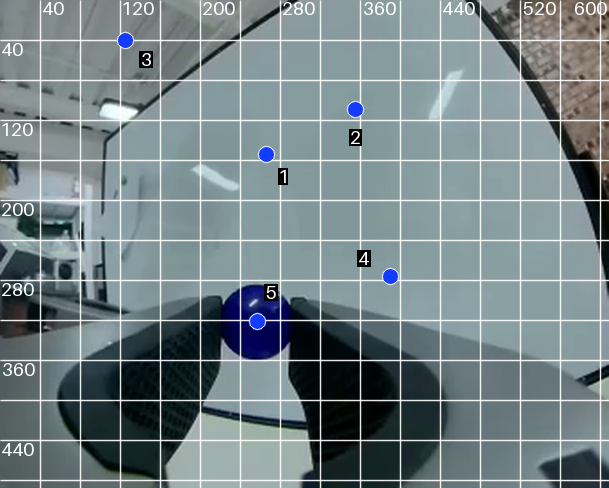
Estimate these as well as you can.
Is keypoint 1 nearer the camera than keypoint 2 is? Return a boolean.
false

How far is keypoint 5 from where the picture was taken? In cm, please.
roughly 10.7 cm

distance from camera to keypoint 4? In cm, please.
roughly 46.2 cm

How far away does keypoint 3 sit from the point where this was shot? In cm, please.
roughly 133.8 cm

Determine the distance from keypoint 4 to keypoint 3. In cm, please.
roughly 232.1 cm

